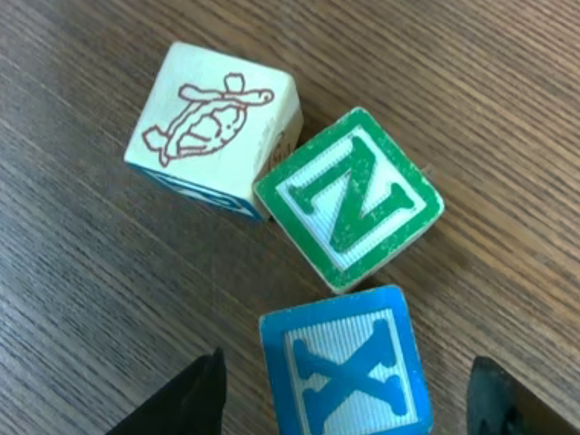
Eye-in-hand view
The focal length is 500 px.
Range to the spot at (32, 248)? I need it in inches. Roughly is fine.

6 in

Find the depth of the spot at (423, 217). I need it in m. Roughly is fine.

0.10 m

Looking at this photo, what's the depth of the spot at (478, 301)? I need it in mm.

125 mm

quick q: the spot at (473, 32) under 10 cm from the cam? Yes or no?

no

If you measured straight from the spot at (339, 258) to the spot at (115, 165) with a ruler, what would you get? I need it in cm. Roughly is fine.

8 cm

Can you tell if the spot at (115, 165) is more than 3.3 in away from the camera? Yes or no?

yes

